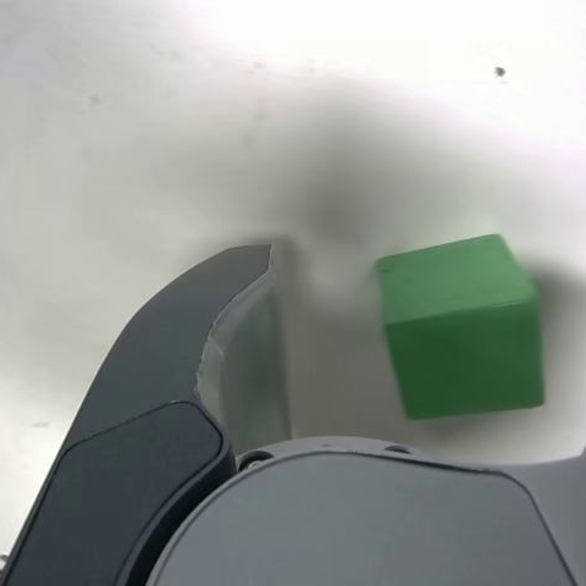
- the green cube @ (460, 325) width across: 3.9 centimetres
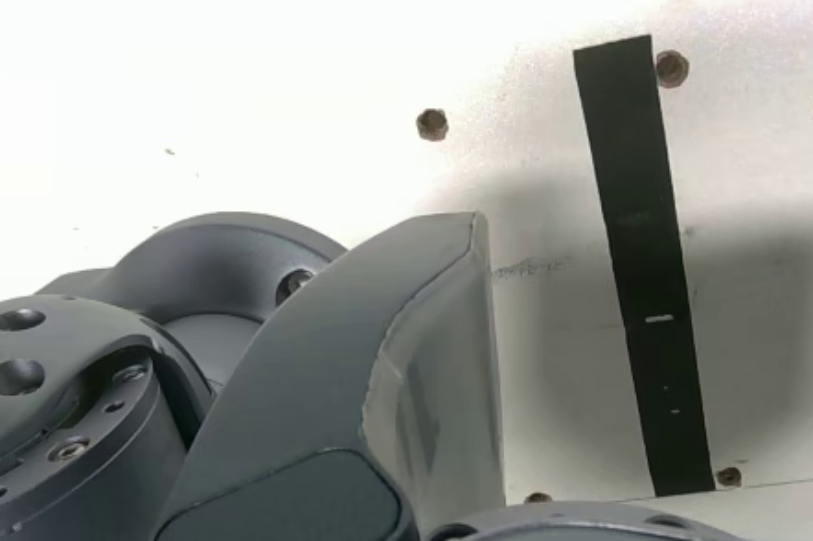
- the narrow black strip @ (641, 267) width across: 2.0 centimetres
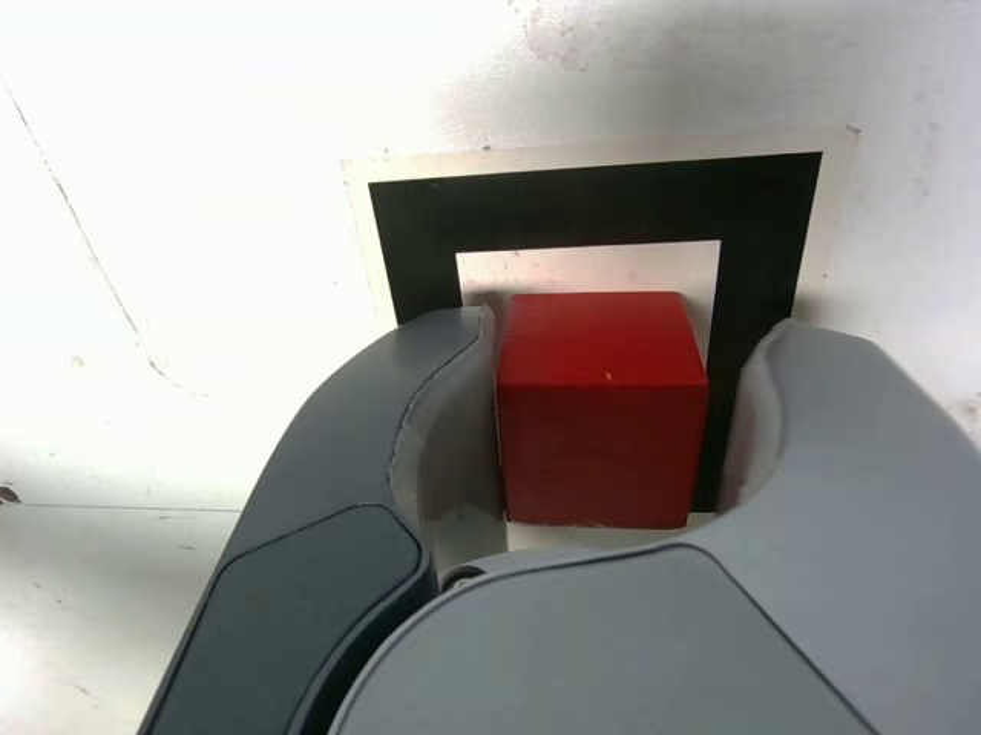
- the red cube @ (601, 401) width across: 4.0 centimetres
